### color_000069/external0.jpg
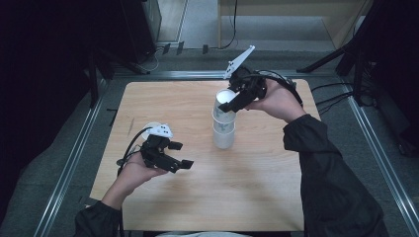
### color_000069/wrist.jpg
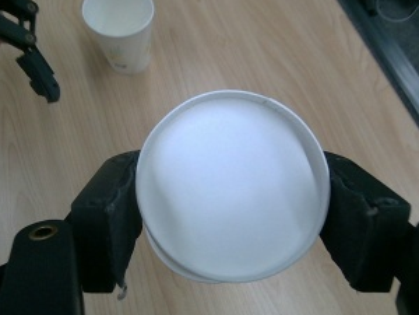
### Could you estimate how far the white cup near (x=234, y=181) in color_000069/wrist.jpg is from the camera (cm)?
8.7 centimeters.

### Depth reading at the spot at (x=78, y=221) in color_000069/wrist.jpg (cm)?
6.8 centimeters.

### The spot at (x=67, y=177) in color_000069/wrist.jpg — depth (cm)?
32.8 centimeters.

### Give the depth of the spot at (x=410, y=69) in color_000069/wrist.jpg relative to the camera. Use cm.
117.1 centimeters.

